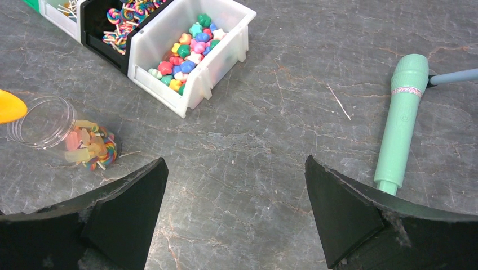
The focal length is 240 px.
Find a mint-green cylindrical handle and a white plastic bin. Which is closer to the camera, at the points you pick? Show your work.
Mint-green cylindrical handle: pixel (410, 74), depth ≈ 34.1 cm
White plastic bin: pixel (231, 16), depth ≈ 38.0 cm
Compare the depths: 34.1 < 38.0
Closer: mint-green cylindrical handle
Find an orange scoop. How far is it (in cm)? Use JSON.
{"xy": [12, 105], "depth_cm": 23.1}
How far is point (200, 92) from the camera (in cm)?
36.0
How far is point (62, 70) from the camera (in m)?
0.43
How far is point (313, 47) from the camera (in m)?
0.42
